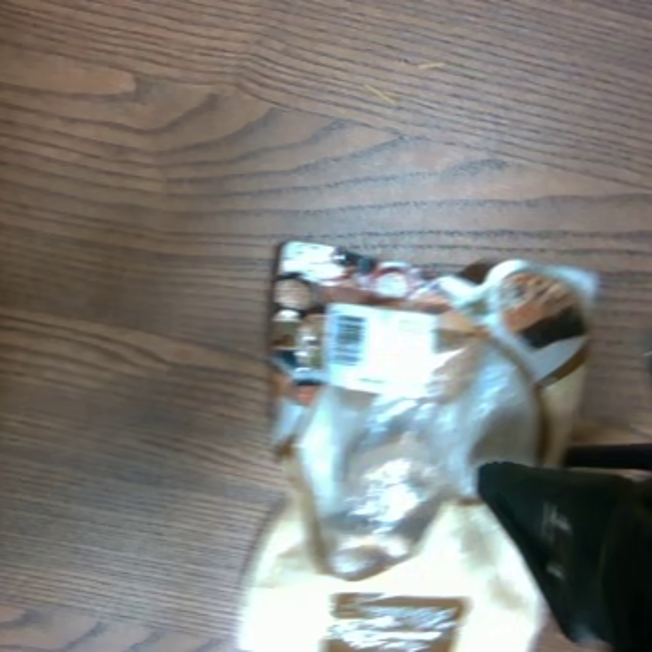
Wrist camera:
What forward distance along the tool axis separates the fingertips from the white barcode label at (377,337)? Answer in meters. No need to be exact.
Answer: ~0.19 meters
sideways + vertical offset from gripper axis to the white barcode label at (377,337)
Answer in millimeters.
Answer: Right: 46 millimeters, then down: 60 millimeters
